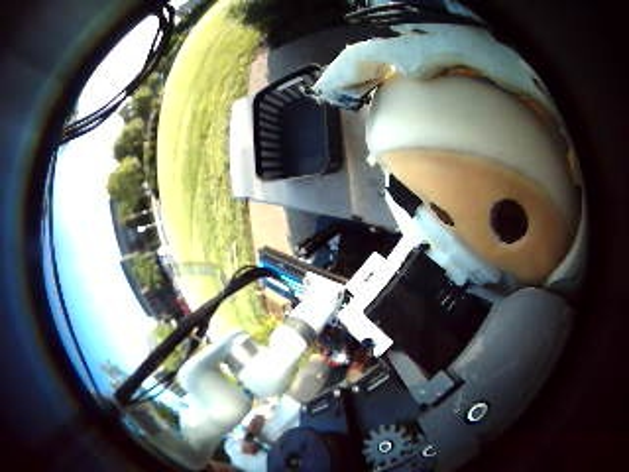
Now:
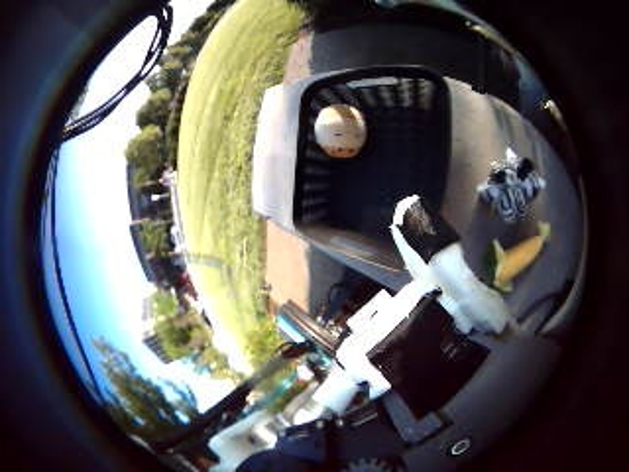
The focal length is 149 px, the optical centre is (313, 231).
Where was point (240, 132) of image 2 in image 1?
[216, 147]
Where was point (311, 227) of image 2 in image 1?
[270, 179]
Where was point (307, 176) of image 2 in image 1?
[262, 146]
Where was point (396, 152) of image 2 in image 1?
[315, 119]
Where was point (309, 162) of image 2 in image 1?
[263, 138]
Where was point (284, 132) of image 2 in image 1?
[248, 130]
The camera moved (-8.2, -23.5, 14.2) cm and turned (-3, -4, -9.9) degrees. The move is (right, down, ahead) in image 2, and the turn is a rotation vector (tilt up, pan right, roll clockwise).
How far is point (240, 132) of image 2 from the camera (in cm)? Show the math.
Match in image 1: (216, 147)
Lens distortion: too large to triangulate
Depth by eye: about 157.0 cm
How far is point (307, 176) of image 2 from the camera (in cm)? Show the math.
Match in image 1: (262, 146)
Lens distortion: too large to triangulate
Depth by eye: about 34.9 cm
